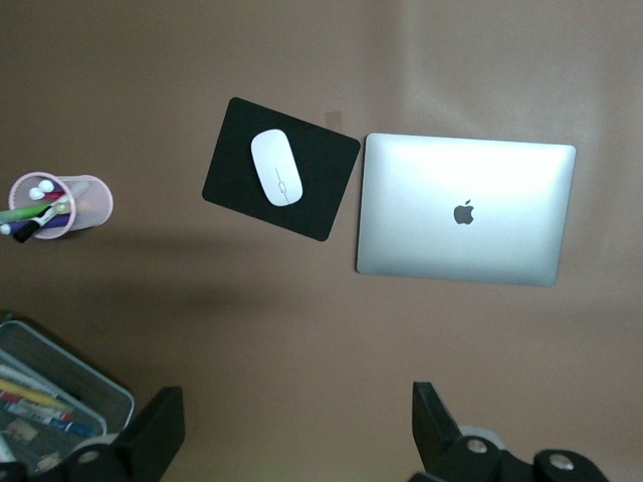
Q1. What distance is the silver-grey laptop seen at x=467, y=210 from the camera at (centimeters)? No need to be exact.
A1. around 58 centimeters

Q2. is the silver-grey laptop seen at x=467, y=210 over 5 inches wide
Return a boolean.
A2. true

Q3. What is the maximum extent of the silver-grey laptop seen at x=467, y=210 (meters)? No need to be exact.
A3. around 0.30 meters

